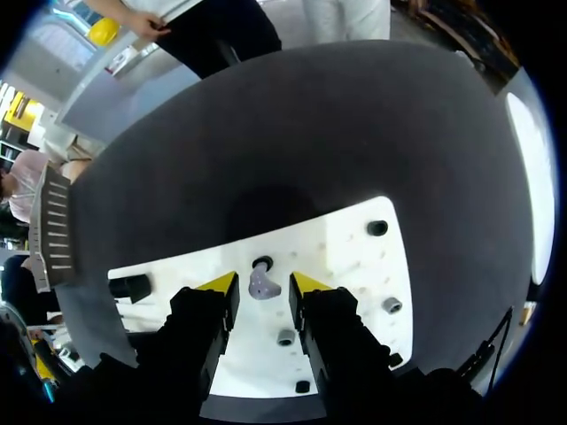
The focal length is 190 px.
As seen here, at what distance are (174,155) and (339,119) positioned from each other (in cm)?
15.0

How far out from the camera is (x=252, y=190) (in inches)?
5.34

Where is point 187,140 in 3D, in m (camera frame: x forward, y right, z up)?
(0.155, -0.080, 0.062)

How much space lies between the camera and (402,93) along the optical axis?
0.123m

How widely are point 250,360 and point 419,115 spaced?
0.259m

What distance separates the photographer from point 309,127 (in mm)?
135

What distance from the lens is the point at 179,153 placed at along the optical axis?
154 millimetres

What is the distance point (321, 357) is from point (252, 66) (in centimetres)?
23.2

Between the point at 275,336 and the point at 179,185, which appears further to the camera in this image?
the point at 179,185

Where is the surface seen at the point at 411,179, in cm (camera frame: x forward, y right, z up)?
(11.5, 10.7, 2.2)

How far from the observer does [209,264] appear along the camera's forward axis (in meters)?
0.129

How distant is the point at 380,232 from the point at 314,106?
4.34 inches

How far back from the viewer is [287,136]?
13.7 centimetres

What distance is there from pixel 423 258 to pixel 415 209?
1.51 inches

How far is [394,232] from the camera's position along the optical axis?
4.27 inches

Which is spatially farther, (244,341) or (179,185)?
(179,185)

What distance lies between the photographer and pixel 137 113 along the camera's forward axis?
108.8cm

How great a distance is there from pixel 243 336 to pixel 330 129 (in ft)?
0.566

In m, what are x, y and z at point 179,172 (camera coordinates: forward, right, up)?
(0.151, -0.083, 0.031)

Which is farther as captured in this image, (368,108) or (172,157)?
(172,157)

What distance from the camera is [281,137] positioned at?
0.453ft
